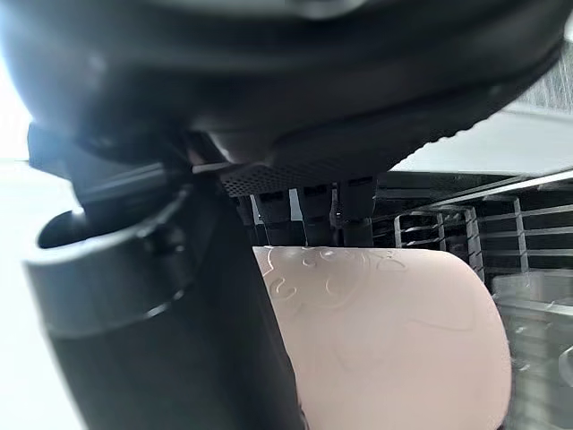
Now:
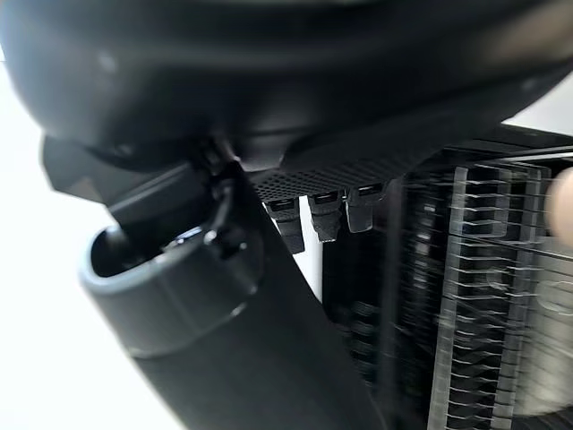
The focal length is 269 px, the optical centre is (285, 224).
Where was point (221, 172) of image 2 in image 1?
moved
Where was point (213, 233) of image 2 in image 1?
moved
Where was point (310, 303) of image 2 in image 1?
on the gripper
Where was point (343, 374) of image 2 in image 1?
on the gripper
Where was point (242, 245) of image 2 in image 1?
on the gripper
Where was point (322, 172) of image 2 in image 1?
on the gripper
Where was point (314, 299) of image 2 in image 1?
on the gripper
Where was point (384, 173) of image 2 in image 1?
on the gripper
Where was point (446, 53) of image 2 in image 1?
on the gripper
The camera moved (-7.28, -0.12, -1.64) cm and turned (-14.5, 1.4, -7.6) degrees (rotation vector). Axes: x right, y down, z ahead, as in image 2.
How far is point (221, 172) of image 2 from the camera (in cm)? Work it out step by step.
In image 1: it moved, so can't triangulate
Estimated depth ≈ 6.2 cm
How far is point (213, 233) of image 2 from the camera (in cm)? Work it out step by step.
In image 1: it moved, so can't triangulate
Estimated depth ≈ 5.4 cm
